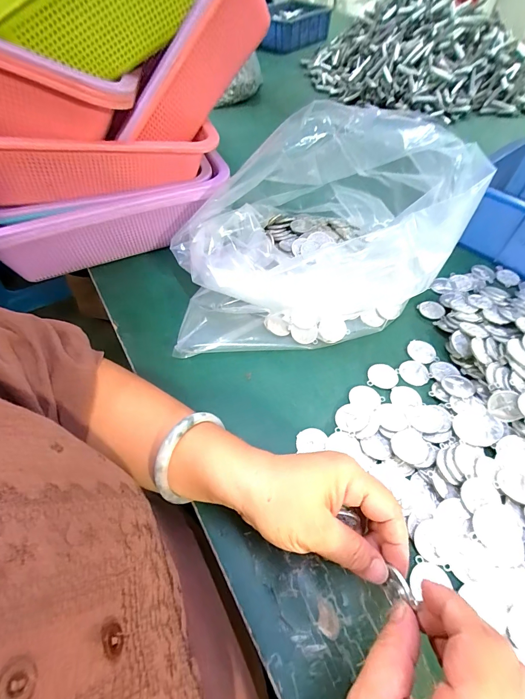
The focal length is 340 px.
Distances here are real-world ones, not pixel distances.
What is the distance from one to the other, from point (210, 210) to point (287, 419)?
0.259m

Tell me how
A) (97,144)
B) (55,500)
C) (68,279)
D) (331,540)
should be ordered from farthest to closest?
(68,279), (97,144), (331,540), (55,500)

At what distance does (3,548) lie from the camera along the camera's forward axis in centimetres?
14.1

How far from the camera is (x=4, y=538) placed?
0.471ft

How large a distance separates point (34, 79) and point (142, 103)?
11.7 centimetres

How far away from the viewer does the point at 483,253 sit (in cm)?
46.2

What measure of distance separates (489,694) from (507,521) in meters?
0.155

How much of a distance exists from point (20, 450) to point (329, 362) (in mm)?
272

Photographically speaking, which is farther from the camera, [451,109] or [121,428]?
[451,109]

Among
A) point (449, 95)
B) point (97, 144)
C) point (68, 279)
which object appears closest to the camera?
point (97, 144)

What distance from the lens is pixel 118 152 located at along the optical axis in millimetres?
330

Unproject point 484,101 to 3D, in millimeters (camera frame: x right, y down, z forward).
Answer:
(502, -560, 765)

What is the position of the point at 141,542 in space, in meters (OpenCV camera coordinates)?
(-0.069, 0.110, 0.193)

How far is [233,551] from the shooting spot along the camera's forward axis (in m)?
0.256

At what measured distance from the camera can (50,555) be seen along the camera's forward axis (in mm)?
153

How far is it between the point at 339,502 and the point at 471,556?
0.123 metres

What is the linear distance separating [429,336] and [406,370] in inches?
2.40

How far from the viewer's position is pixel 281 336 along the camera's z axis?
1.226 feet

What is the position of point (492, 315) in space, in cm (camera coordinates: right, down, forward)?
(25.7, -3.8, 37.7)

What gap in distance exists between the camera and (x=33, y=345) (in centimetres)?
24.5

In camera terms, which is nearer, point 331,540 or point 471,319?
point 331,540

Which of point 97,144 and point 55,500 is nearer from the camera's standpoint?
point 55,500

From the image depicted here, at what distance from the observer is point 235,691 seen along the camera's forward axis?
0.256 meters
